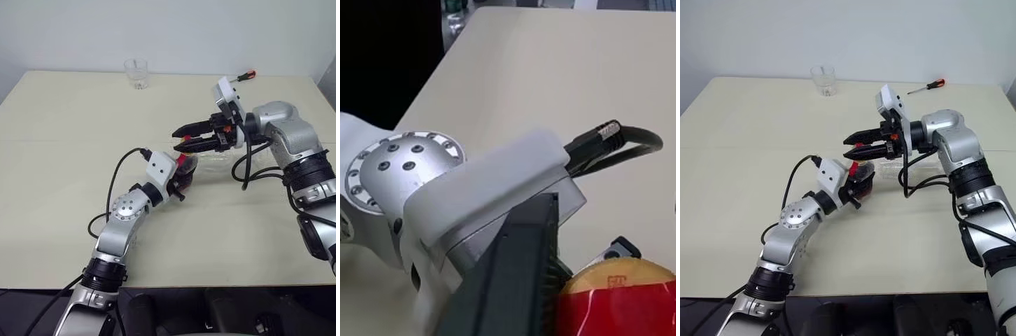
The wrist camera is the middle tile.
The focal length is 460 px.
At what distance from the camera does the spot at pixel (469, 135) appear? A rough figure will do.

0.44 meters.

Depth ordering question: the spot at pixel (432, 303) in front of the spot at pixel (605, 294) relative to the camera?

No.

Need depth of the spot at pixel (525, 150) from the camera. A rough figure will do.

0.16 meters.

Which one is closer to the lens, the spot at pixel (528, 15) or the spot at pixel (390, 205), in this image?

The spot at pixel (390, 205).

